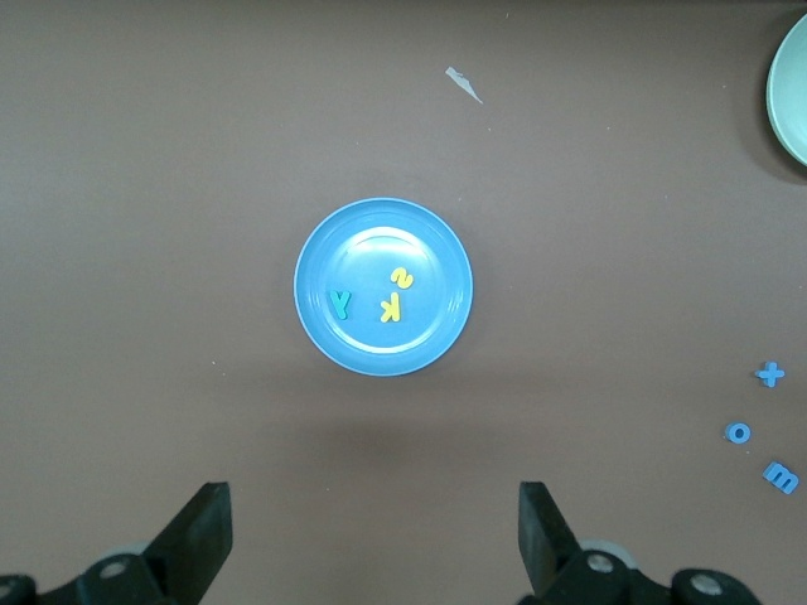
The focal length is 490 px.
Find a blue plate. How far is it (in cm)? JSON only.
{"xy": [382, 276], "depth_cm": 55.7}
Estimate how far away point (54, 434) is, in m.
0.58
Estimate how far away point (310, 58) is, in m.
0.55
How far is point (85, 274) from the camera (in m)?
0.56
